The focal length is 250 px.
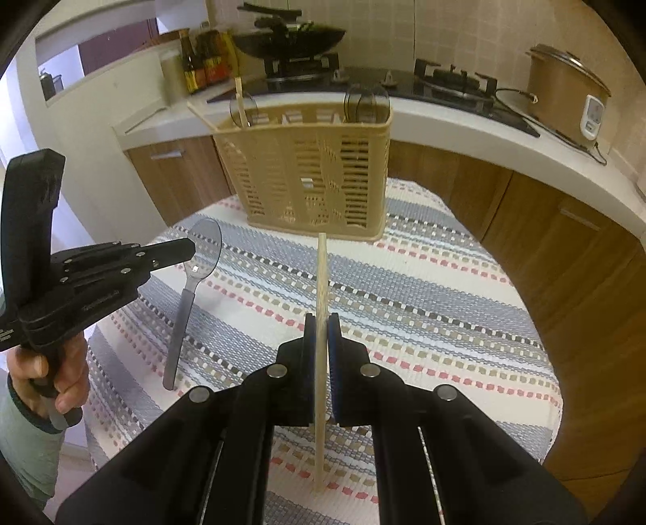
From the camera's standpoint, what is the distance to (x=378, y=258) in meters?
0.28

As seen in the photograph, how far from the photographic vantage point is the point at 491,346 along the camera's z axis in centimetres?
19.4

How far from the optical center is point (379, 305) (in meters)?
0.24

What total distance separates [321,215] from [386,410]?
0.789 feet

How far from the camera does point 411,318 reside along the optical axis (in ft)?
0.75

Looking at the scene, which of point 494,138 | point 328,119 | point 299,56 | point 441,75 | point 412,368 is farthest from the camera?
point 299,56

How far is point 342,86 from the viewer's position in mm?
396

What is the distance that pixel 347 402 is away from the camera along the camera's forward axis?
68mm

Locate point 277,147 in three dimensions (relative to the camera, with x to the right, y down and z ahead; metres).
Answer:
(-0.042, -0.110, 0.218)

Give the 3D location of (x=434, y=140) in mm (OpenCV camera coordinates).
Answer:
(172, -187, 319)

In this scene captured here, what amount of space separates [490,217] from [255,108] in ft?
1.48

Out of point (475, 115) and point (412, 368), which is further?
point (475, 115)

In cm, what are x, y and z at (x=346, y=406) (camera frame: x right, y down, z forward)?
(0.8, 4.4, 6.7)

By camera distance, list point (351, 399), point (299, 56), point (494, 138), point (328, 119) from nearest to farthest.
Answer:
point (351, 399)
point (328, 119)
point (494, 138)
point (299, 56)

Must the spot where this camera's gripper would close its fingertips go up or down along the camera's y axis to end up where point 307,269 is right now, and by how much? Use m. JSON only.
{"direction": "up", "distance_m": 0.029}

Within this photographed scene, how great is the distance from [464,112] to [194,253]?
0.46 metres

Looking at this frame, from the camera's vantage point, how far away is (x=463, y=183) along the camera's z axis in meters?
0.38

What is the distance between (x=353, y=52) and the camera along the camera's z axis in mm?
649

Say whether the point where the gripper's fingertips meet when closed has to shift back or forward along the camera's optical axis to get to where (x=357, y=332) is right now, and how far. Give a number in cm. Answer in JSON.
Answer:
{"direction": "forward", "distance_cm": 9.8}

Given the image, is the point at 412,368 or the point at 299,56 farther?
the point at 299,56

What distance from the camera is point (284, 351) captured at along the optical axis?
0.302 ft

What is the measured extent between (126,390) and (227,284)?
0.19m

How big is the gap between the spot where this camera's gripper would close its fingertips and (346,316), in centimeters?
11.3

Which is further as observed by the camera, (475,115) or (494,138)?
(475,115)

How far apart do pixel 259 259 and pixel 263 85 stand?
0.49 meters

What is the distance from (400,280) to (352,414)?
0.676 ft

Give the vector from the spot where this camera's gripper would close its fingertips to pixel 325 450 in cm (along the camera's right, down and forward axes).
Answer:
(0.2, 11.8, 3.4)
